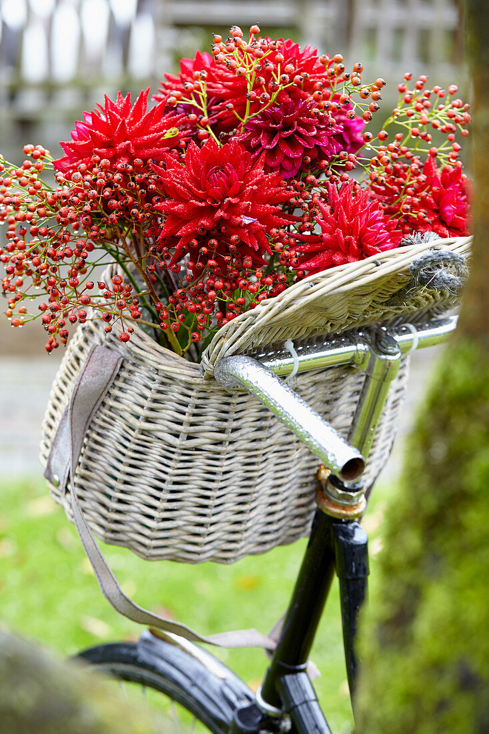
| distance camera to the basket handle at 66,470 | 39 inches. |
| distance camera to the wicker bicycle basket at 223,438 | 37 inches. |
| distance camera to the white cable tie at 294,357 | 36 inches. |
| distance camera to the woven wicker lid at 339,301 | 34 inches. |
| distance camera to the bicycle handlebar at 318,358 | 37 inches. |
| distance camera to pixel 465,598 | 21 inches. |
